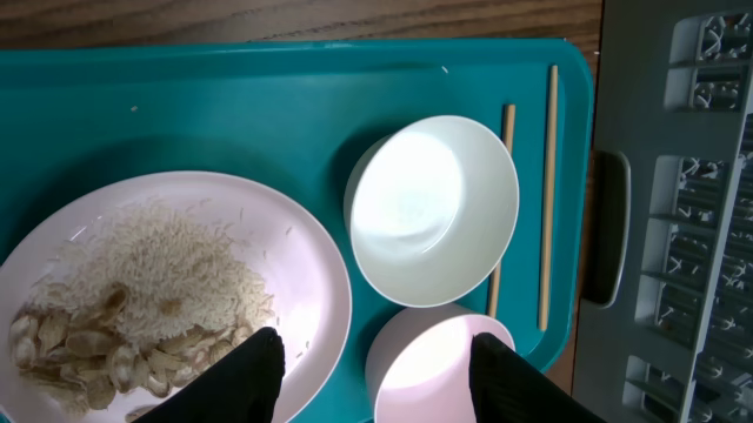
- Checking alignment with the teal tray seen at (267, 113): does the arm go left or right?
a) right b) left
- b
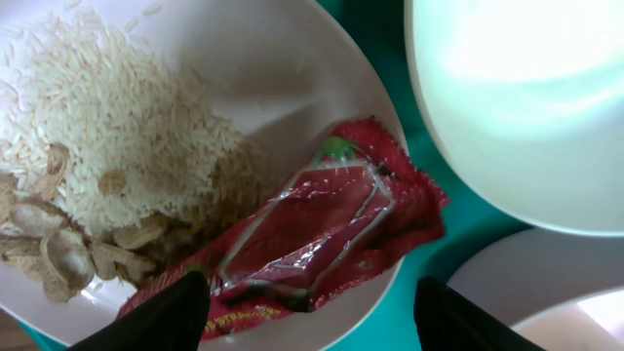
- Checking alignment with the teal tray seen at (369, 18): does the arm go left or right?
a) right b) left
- a
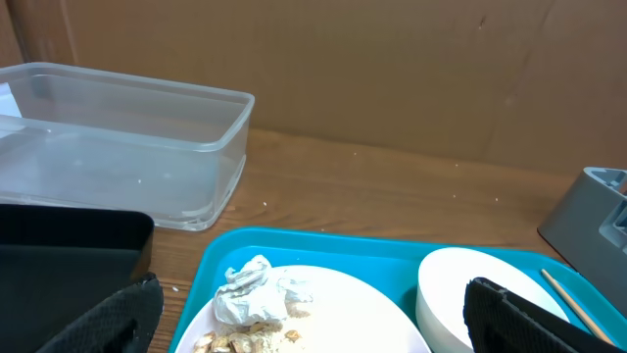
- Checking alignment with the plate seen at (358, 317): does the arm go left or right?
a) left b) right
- b
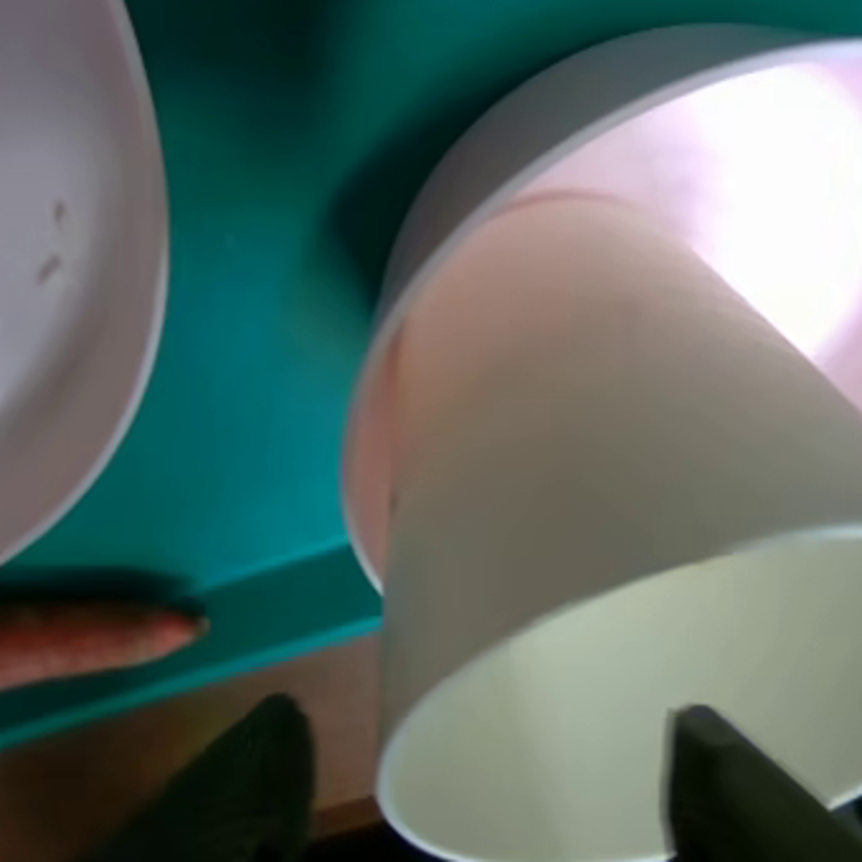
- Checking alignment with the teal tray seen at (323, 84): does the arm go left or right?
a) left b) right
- a
